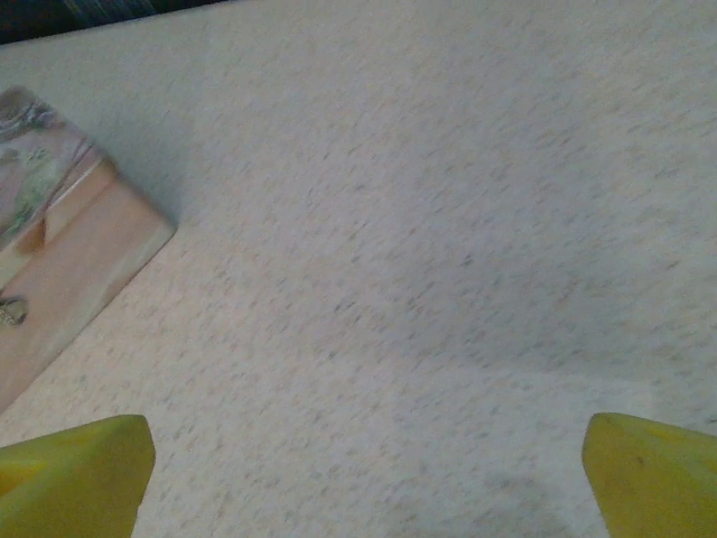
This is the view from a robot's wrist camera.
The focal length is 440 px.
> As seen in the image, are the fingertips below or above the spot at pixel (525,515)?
Above
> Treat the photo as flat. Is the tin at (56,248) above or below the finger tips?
Above
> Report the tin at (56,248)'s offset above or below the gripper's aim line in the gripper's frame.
4.0 cm down
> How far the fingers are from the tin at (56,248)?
About 28.6 cm
